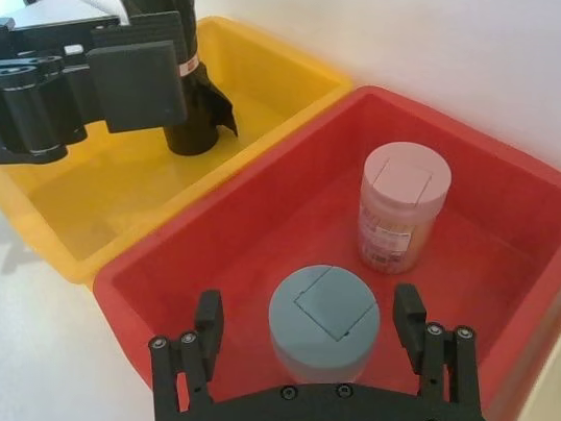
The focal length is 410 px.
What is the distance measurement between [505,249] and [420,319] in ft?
0.55

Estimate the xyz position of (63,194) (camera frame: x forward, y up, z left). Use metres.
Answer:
(0.347, 0.014, 0.182)

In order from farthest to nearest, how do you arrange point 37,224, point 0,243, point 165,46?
point 0,243 > point 37,224 > point 165,46

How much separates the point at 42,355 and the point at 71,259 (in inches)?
3.50

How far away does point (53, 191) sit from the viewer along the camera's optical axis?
0.35m

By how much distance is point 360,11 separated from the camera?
304 millimetres

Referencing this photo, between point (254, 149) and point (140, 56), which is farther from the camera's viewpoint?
point (254, 149)

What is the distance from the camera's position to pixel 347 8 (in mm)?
309

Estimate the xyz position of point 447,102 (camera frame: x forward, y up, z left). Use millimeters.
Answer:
(299, 80, -124)

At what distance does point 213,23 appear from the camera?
1.275 feet

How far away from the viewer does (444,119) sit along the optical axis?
0.28 metres

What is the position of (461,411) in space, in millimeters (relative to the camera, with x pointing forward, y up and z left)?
(102, -51, -46)

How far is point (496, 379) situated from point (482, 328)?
0.291ft

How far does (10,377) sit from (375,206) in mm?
251

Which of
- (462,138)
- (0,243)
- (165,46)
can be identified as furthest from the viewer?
(0,243)

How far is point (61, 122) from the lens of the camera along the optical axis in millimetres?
93

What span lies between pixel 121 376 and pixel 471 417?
0.22 metres

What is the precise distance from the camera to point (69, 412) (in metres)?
0.25

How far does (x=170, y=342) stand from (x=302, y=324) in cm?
5.7

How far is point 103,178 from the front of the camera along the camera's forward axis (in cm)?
35.5

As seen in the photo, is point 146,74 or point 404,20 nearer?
point 146,74

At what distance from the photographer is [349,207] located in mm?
317
